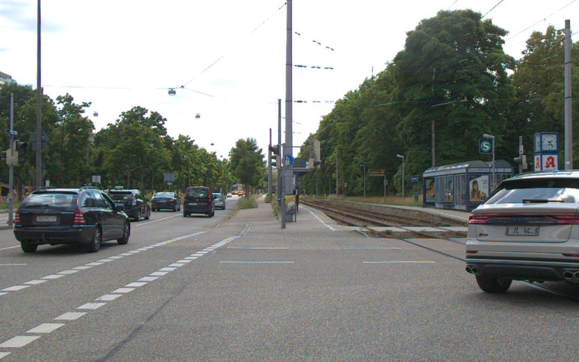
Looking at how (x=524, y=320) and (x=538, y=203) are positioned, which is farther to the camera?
(x=538, y=203)

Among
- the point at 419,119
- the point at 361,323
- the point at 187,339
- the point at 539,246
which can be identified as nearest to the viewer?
the point at 187,339

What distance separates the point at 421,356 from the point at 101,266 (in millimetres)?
8773

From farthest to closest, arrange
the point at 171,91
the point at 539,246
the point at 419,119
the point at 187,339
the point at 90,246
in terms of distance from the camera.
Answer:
the point at 419,119 → the point at 171,91 → the point at 90,246 → the point at 539,246 → the point at 187,339

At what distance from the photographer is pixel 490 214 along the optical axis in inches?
365

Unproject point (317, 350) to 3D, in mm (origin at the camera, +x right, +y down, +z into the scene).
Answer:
(256, 1484, 6686)

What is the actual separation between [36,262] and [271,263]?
4674 millimetres

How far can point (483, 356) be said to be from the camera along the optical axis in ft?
20.6

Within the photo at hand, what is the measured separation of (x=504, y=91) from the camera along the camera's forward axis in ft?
244

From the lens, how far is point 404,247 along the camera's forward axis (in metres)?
18.9

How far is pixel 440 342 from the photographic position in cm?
689

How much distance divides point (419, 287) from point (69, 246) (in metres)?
8.75

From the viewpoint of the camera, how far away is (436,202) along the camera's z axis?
52035mm

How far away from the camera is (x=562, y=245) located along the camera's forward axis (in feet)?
28.2

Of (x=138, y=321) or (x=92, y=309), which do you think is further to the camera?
(x=92, y=309)

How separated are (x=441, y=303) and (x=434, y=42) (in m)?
65.0

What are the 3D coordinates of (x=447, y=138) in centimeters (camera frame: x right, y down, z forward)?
(1611, -410, 7369)

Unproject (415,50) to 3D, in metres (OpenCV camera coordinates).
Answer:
(12.92, -12.77, 74.38)

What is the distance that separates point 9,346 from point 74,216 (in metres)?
8.89

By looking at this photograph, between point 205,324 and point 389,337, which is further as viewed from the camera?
point 205,324

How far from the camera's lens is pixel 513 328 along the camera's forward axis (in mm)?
7537

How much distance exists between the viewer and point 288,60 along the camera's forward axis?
115 ft

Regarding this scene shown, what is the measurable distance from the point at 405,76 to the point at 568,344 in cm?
6974
